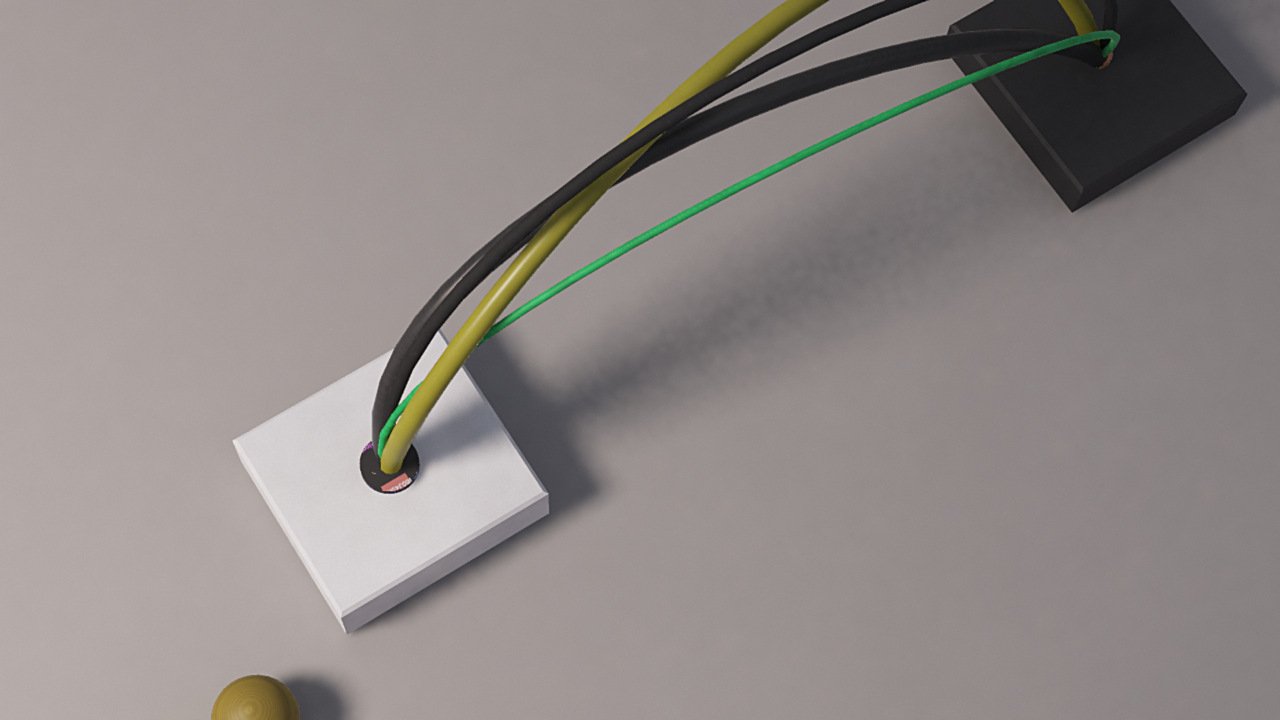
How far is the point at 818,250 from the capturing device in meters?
1.184

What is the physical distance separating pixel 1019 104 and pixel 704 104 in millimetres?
292

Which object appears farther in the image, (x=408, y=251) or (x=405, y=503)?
(x=408, y=251)

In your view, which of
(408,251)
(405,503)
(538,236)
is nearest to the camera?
(538,236)

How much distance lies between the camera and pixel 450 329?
45.65 inches

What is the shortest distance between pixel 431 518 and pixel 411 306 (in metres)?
0.136

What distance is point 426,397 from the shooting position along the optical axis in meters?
1.011

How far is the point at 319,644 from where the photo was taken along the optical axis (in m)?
1.095

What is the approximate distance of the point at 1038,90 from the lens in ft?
3.914

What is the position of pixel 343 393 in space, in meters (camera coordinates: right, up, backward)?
(-0.150, -0.017, -1.105)

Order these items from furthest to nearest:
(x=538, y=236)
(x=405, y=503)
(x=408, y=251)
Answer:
(x=408, y=251) → (x=405, y=503) → (x=538, y=236)

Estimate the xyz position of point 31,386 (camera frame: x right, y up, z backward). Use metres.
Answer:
(-0.318, -0.014, -1.139)

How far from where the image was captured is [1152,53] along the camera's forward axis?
1204mm

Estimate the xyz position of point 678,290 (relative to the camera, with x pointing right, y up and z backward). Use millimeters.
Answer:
(21, 37, -1172)

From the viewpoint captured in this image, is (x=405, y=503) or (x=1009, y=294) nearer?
(x=405, y=503)

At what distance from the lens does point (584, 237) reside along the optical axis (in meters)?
1.182

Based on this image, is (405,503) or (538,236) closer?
(538,236)

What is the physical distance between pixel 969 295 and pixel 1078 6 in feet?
0.537

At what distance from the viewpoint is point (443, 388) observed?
39.66 inches

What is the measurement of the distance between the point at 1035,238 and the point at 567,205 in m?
0.331

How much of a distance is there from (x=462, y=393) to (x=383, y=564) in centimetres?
9.7

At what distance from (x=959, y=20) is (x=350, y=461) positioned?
16.47 inches

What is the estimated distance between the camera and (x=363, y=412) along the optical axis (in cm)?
110.1
